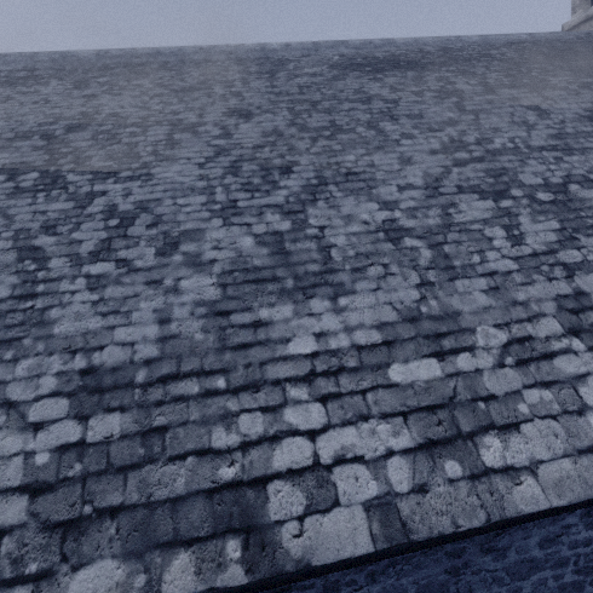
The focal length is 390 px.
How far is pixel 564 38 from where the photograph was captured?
30.7 ft

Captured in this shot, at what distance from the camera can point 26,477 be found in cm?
315

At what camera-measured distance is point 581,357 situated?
4.20 meters

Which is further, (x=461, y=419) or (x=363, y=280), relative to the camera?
(x=363, y=280)

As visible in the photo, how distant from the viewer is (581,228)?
211 inches

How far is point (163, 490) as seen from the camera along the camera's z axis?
3187mm

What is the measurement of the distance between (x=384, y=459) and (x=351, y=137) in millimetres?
4902

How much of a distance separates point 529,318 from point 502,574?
2475 millimetres

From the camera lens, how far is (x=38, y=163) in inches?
216

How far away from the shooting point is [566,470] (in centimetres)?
352

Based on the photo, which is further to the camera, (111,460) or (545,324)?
(545,324)

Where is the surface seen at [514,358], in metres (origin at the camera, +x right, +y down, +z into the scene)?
(2.25, 0.63, 4.13)

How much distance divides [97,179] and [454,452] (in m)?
5.48

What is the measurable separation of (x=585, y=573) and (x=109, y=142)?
7826 mm

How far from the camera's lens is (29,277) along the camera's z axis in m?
4.23

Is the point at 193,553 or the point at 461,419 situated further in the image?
the point at 461,419

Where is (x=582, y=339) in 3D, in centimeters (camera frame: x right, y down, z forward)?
(309, 45, 433)

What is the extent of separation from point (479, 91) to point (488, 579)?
7781mm

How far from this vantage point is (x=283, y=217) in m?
5.07

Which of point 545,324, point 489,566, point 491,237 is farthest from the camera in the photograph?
point 491,237

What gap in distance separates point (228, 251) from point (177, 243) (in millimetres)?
635

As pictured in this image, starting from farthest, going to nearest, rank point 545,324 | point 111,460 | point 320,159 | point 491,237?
point 320,159 → point 491,237 → point 545,324 → point 111,460

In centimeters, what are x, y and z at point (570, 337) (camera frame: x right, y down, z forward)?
(296, 42, 434)
